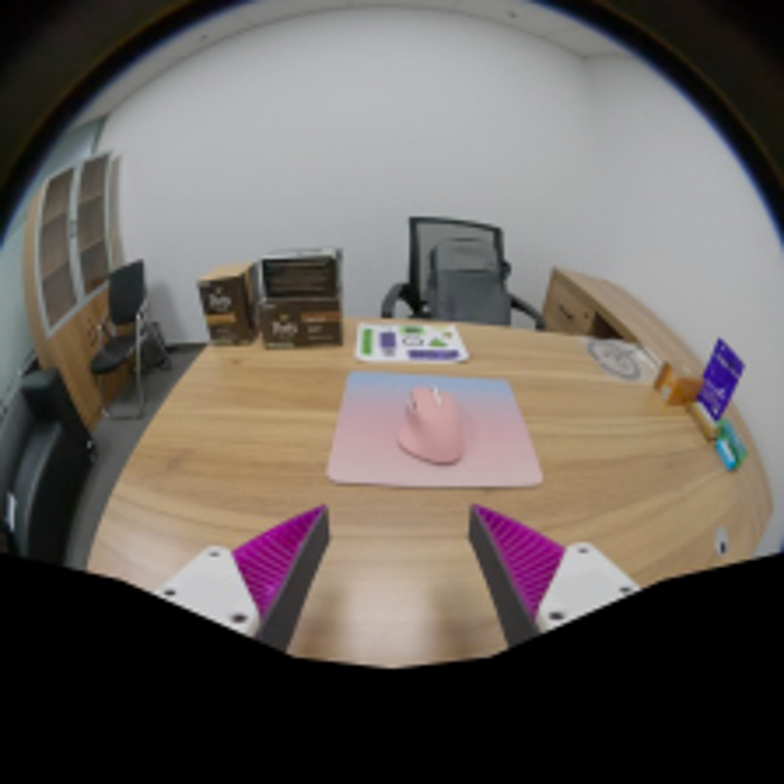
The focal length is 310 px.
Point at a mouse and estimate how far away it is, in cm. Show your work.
Pixel: (432, 432)
Opposite edges: (432, 390), (432, 460)
Size in the image = 460 - 390 = 70 px
Actual size ≈ 8.7 cm
Distance from the camera = focal length · actual size / size in the image = 310 · 8.7 / 70 = 38.5 cm
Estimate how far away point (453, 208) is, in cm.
140.0
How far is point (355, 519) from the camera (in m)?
0.293
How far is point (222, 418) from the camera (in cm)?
39.4
